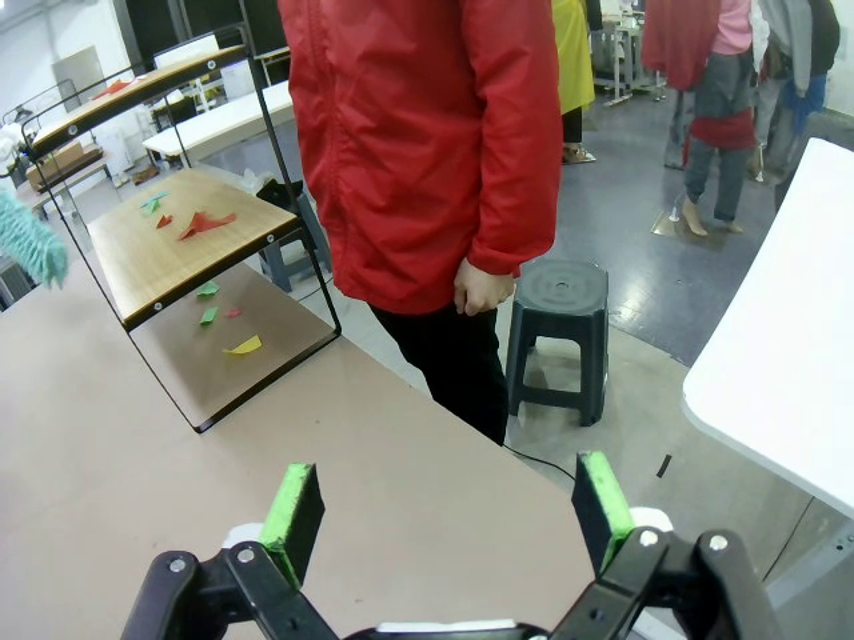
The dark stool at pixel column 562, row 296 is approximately 0.274 m in width.
